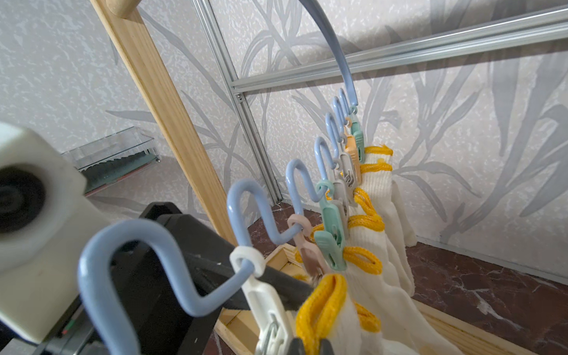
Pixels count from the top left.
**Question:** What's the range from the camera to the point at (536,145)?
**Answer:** about 381 millimeters

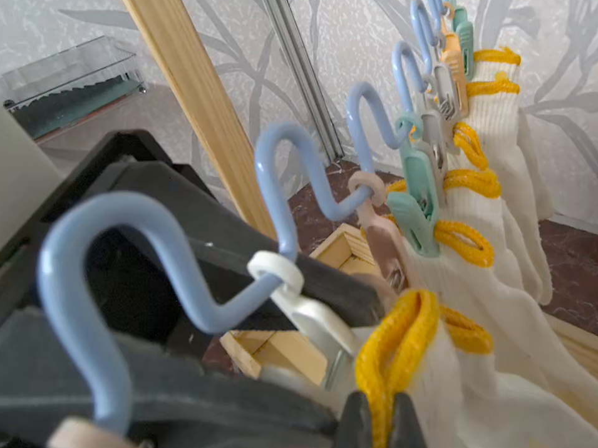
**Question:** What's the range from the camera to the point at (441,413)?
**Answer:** about 109 millimeters

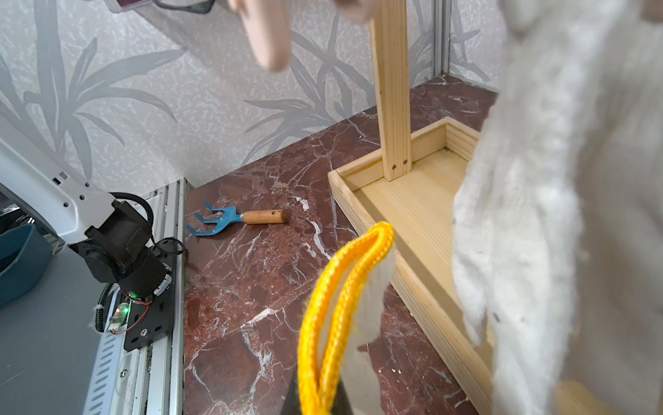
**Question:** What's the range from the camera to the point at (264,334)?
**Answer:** about 375 millimeters

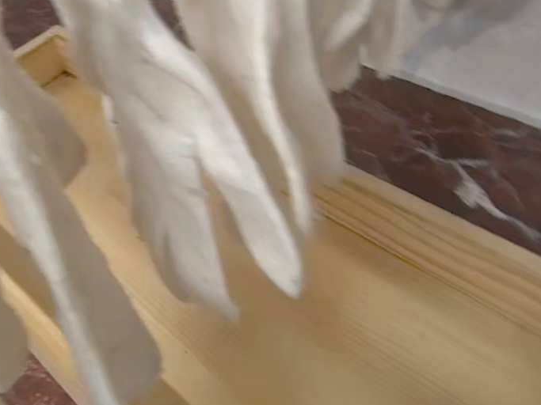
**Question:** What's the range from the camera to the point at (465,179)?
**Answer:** about 485 millimeters

